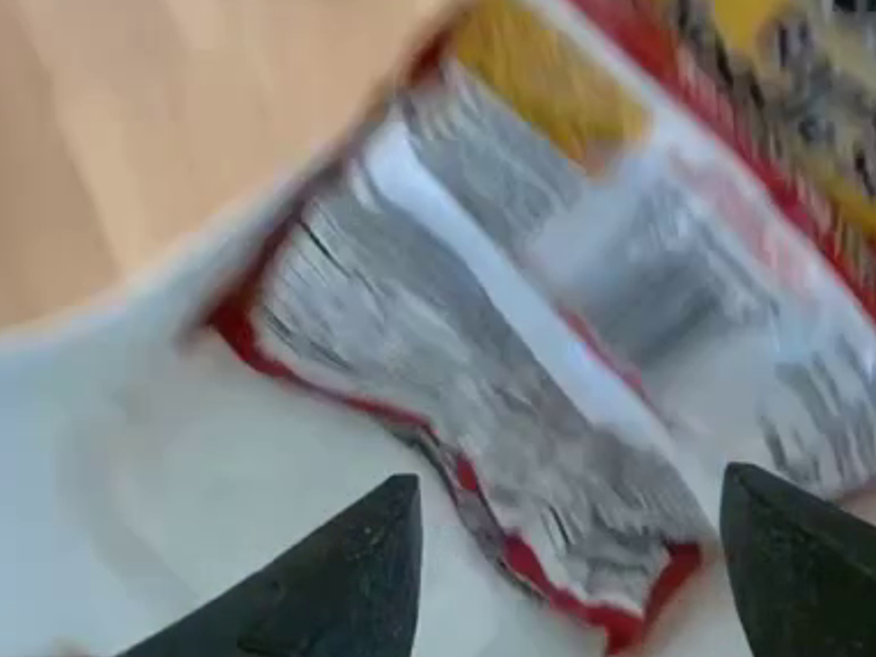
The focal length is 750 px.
In the wrist view, how should the gripper be shifted to sit in line with the red Maruchan packet seen at column 610, row 318? Measure in centimetres. Format: JSON Count left and down as positive. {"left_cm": -1.0, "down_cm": -2.1}
How far in front of the tool tip does the red Maruchan packet seen at column 610, row 318 sit along the gripper's pointing direction, ignoring sideways offset? Measure in centimetres. Format: JSON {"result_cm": 3.4}
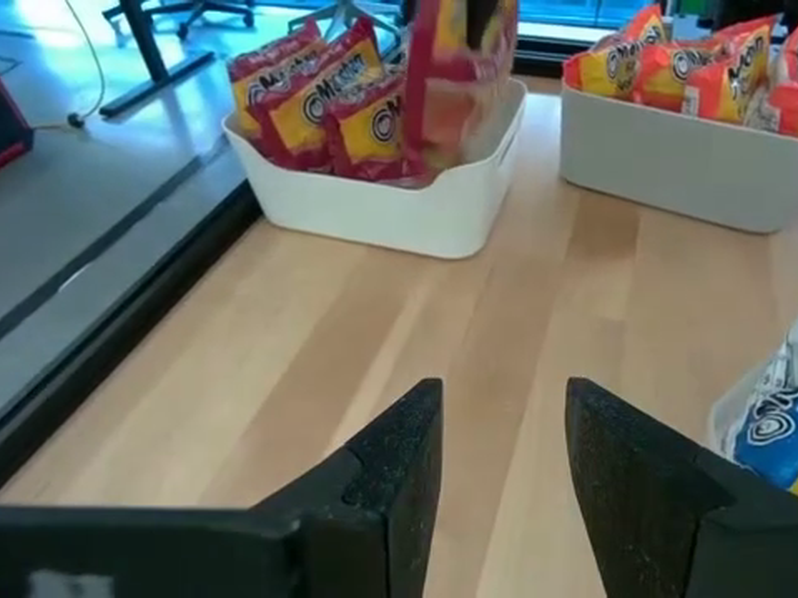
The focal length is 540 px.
In the wrist view, how should the gripper be shifted to sit in line with the red Maruchan packet seen at column 286, row 110? Measure in centimetres. Format: JSON Count left and down as positive. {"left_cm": 11.8, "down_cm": -5.5}
How far in front of the tool tip does the red Maruchan packet seen at column 286, row 110 sit along the gripper's pointing direction, ignoring sideways offset? Measure in centimetres. Format: JSON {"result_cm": 27.3}
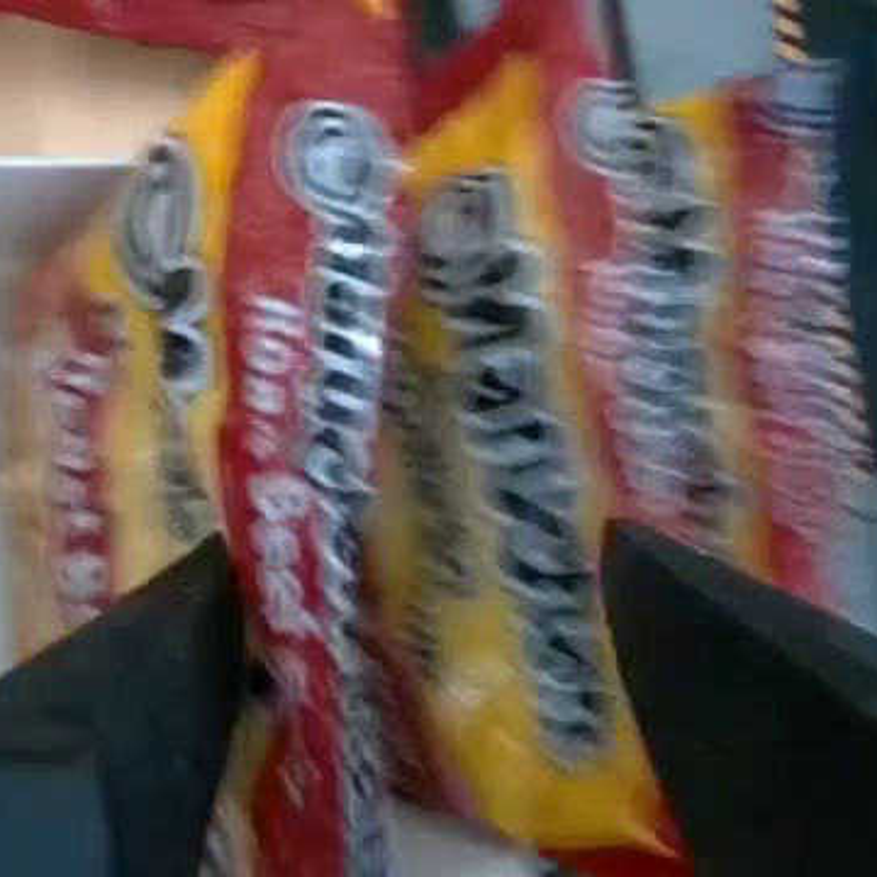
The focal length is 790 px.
In the wrist view, how should the gripper be shifted to sit in line with the dark red Maruchan packet seen at column 320, row 210? Measure in centimetres. Format: JSON Use signs: + is left and down. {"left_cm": 1.3, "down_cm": -4.8}
